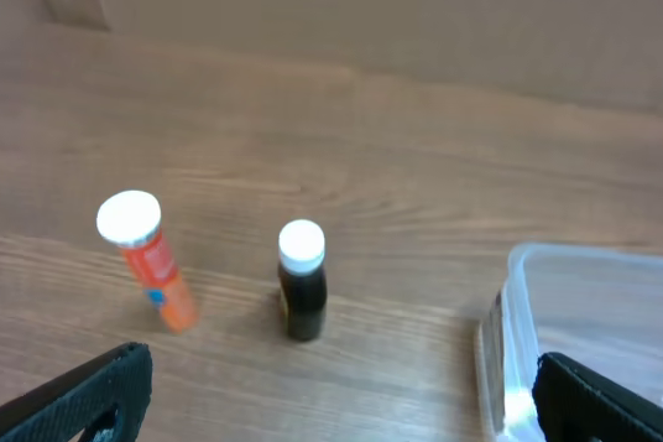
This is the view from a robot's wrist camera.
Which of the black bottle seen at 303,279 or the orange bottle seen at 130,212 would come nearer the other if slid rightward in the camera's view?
the orange bottle

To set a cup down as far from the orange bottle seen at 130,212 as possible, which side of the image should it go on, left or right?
right

